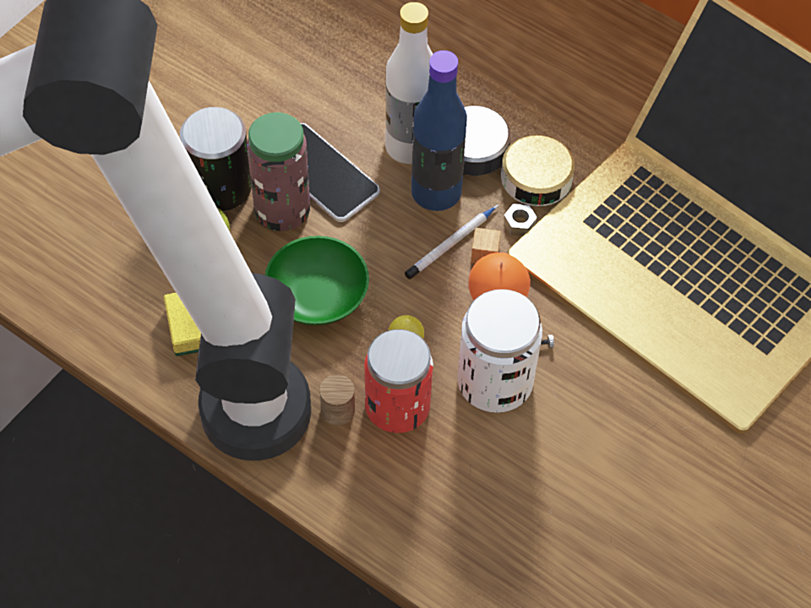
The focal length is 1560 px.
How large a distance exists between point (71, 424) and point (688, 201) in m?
1.148

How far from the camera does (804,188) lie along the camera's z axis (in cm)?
177.2

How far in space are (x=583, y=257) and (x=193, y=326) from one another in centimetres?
44.9

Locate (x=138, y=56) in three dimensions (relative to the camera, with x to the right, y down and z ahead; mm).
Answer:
(-204, -190, 1199)

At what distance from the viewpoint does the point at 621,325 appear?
1.746 metres

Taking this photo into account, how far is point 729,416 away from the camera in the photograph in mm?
1687

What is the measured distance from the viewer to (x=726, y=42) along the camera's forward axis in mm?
1781

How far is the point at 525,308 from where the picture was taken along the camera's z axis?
161.7 cm

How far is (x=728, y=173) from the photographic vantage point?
1.820 meters

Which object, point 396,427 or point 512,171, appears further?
point 512,171

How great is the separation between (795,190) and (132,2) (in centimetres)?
87.2

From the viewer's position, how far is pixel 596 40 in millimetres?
1985

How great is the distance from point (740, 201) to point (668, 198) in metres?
0.083

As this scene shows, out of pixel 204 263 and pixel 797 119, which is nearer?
pixel 204 263

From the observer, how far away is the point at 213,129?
5.770ft

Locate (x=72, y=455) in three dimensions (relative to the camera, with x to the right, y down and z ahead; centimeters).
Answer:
(-53.0, 24.1, 248.8)

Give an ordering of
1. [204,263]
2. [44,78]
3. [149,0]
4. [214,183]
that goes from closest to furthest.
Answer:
1. [44,78]
2. [204,263]
3. [214,183]
4. [149,0]
